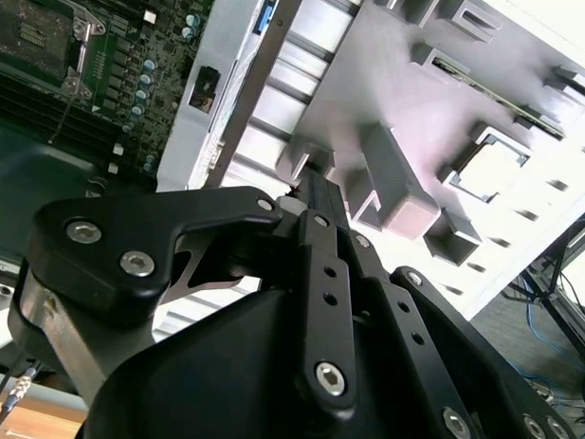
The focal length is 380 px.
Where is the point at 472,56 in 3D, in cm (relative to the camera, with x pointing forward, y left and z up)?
(30.7, -14.8, 13.4)

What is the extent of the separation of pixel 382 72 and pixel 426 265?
0.225 m

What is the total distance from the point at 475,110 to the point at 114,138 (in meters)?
0.321

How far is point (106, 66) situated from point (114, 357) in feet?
1.000

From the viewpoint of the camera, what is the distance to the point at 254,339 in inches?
2.85

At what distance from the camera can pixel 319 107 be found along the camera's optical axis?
334 mm

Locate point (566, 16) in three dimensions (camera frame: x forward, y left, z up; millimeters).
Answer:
(291, -213, 158)

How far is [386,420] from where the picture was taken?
6.8 centimetres

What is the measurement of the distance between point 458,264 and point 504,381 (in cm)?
31.2

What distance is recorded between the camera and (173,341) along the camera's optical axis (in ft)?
0.214

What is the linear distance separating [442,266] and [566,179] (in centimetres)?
15.0

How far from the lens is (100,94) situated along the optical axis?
1.034ft

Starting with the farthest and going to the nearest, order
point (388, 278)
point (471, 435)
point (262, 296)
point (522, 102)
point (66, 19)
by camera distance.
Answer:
point (522, 102)
point (66, 19)
point (388, 278)
point (262, 296)
point (471, 435)

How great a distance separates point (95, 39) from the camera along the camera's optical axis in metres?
0.293

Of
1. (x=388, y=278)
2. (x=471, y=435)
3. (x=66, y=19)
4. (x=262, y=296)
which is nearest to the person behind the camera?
(x=471, y=435)

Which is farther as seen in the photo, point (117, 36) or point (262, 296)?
point (117, 36)

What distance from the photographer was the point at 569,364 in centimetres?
177.2

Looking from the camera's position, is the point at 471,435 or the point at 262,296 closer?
the point at 471,435

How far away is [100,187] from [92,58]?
106 millimetres

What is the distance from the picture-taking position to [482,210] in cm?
38.4

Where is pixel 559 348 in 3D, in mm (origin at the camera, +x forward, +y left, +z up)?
(1716, -1227, -593)

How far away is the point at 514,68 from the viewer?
31.1cm

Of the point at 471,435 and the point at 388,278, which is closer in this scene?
the point at 471,435
